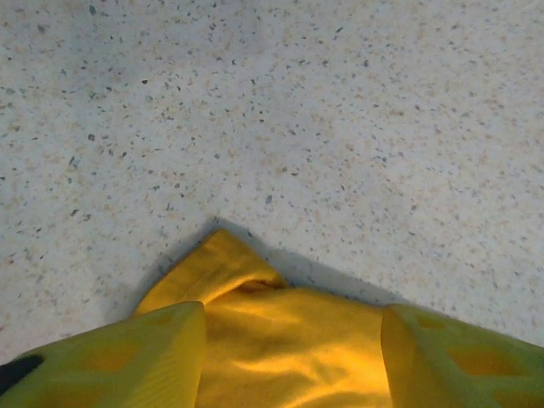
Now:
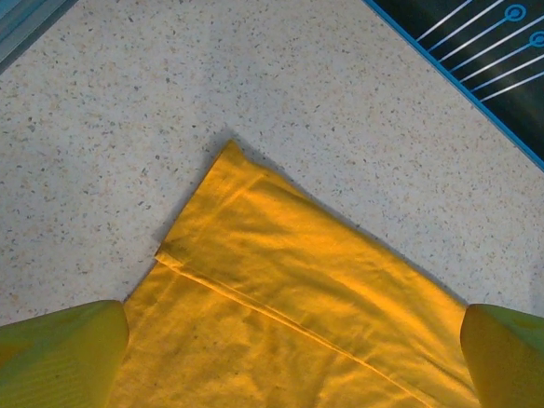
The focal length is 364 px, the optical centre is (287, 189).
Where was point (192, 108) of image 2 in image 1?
[138, 53]
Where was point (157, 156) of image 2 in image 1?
[91, 136]
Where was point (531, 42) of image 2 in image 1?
out of view
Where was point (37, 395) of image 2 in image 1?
on the gripper
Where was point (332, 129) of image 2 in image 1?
[363, 63]
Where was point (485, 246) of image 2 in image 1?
out of view
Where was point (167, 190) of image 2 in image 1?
[113, 188]
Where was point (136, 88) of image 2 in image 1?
[42, 28]
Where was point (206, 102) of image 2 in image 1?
[160, 40]
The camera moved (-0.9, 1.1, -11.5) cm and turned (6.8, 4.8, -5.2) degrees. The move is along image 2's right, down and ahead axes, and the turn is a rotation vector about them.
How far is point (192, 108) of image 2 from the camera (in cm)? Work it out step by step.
Match in image 1: (138, 53)
Lens distortion: small
Corrected for the turn = (138, 53) rotated by (-6.8, -4.8, 5.2) degrees = (119, 82)
Shift in x = 119 - 192 = -73 px
Pixels from centre = 119 - 287 = -168 px
Depth = (focal length · move right - pixels from centre · move ahead) / shift = (364 · (-0.9) - (-168) · (-11.5)) / (-73) = (-327.6 - 1932) / (-73) = -2259.6 / (-73) = 31.0 cm
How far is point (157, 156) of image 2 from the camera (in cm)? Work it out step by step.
Match in image 1: (91, 136)
Lens distortion: small
Corrected for the turn = (91, 136) rotated by (-6.8, -4.8, 5.2) degrees = (57, 158)
Shift in x = 57 - 157 = -100 px
Pixels from centre = 57 - 287 = -230 px
Depth = (focal length · move right - pixels from centre · move ahead) / shift = (364 · (-0.9) - (-230) · (-11.5)) / (-100) = (-327.6 - 2645) / (-100) = -2972.6 / (-100) = 29.7 cm
